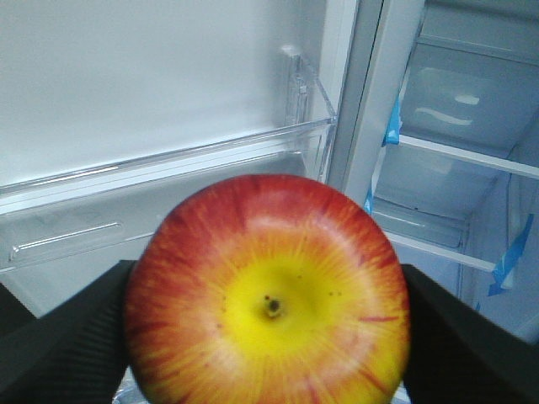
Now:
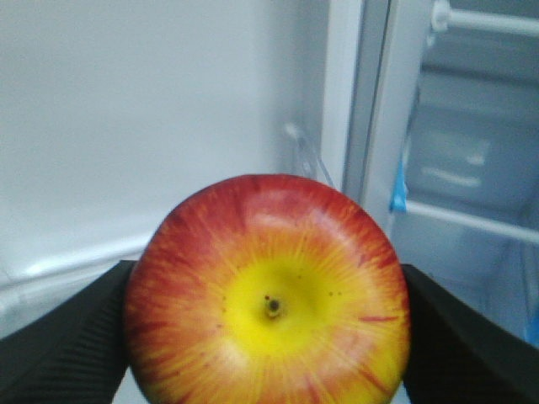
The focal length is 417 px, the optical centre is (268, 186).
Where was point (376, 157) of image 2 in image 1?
[373, 87]
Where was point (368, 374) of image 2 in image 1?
on the gripper
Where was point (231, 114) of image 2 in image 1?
[222, 33]
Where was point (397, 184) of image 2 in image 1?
[392, 117]
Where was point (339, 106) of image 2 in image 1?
[340, 26]
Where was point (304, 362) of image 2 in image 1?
moved
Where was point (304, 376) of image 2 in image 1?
moved
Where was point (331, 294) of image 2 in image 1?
moved
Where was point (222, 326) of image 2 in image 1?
moved
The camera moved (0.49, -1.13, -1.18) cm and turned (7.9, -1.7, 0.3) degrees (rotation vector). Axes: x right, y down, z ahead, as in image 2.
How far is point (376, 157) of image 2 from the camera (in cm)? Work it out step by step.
Same point in image 1: (373, 87)
Lens distortion: small
Corrected for the turn = (373, 87) rotated by (-7.9, 1.7, -0.3) degrees = (383, 145)
Disparity in y = 145 − 157 = -12 px
Pixels from centre = 145 − 186 = -41 px
Depth = (focal length × move down − pixels from centre × move ahead) / disparity = (417 × (-1.13) − (-41) × (-1.18)) / (-12) = (-471.21 − 48.38) / (-12) = -519.59 / (-12) = 43.3 cm
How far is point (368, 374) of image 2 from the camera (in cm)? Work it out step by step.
Same point in image 1: it moves with the camera, so can't triangulate
Depth by eye ≈ 6.7 cm
